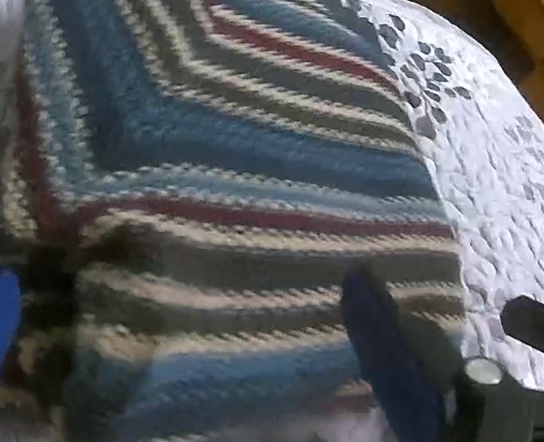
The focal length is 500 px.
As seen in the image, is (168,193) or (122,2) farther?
(122,2)

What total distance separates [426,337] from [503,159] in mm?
445

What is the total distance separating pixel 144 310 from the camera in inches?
5.92

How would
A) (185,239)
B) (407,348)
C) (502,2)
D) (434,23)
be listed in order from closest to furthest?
(407,348)
(185,239)
(434,23)
(502,2)

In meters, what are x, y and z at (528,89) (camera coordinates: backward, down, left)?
(-1.926, -0.518, -1.142)

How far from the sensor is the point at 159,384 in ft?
0.517

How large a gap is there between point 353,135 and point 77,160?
6.00 inches

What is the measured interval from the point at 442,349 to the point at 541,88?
2167 millimetres

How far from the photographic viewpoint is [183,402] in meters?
0.169

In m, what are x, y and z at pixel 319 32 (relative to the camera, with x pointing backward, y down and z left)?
(-0.292, -0.115, -0.032)

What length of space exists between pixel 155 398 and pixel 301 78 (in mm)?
176

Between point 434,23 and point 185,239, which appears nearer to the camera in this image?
point 185,239

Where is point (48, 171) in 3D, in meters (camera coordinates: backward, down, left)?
(-0.157, -0.016, 0.075)

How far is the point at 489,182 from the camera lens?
0.448 metres

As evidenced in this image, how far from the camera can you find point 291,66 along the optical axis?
25.5 centimetres

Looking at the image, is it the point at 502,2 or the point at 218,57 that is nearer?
the point at 218,57

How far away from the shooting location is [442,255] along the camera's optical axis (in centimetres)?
27.5

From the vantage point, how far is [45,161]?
0.158m

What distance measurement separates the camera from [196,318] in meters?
0.170

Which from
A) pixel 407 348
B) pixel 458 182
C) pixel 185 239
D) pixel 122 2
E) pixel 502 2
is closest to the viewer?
pixel 407 348

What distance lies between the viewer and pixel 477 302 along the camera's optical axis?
372 millimetres

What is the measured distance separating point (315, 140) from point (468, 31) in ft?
7.519

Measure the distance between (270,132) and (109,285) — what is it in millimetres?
107
